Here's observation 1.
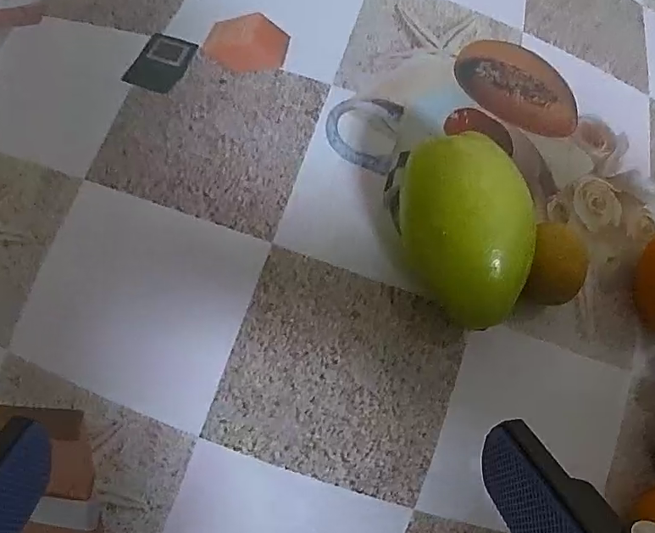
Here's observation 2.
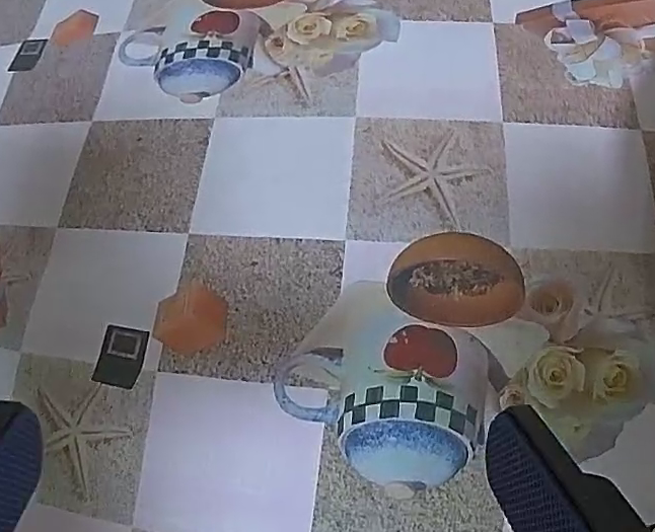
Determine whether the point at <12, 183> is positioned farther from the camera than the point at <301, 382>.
yes

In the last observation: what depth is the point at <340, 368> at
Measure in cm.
about 22.6 cm

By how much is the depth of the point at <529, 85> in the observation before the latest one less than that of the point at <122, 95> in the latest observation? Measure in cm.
11.2 cm

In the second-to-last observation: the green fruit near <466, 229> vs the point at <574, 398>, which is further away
the point at <574, 398>

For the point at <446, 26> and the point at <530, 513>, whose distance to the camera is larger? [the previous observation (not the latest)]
the point at <446, 26>

